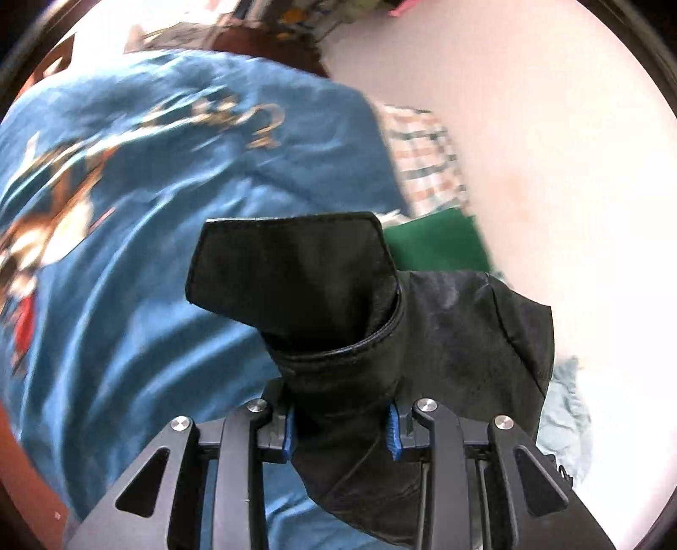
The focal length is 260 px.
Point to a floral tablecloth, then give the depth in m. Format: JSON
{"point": null, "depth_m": null}
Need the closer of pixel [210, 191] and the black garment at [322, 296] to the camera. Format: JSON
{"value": "black garment at [322, 296]"}
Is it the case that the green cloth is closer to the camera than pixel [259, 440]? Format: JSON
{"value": false}
